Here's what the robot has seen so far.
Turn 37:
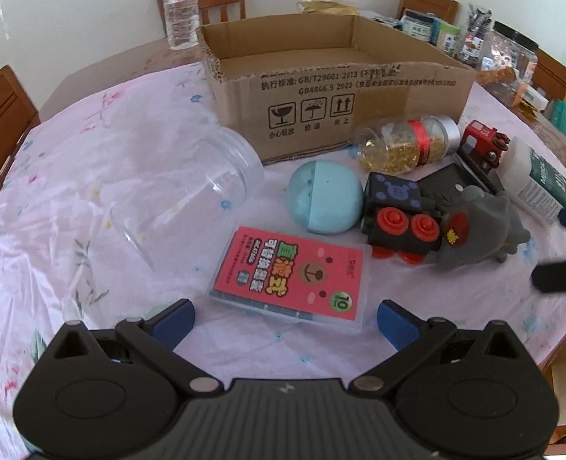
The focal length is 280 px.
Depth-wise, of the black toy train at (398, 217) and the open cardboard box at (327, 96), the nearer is the black toy train.
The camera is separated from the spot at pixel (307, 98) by 0.18 m.
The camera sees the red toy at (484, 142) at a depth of 0.21 m.
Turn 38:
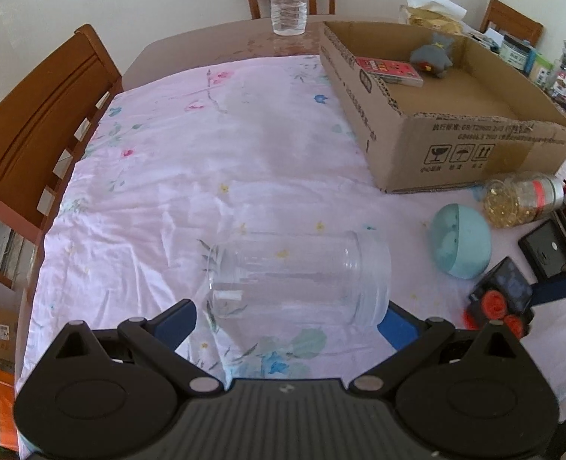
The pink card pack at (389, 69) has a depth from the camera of 0.28 m.
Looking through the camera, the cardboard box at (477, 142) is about 0.16 m away.
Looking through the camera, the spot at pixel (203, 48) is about 0.42 m away.
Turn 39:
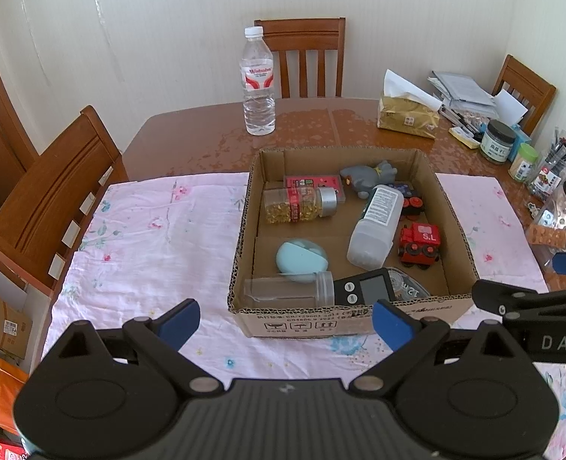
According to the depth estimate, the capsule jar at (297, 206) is 0.34 m from the camera.
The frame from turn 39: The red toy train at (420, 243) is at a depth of 0.30 m.
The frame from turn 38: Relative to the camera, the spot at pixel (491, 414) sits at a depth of 0.04 m.
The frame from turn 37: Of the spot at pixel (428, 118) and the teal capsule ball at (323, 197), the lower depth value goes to the teal capsule ball at (323, 197).
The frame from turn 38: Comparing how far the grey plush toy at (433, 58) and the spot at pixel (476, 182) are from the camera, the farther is the grey plush toy at (433, 58).
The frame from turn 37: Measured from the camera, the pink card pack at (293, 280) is 0.15 m away.
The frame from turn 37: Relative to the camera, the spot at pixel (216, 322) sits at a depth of 0.14 m.
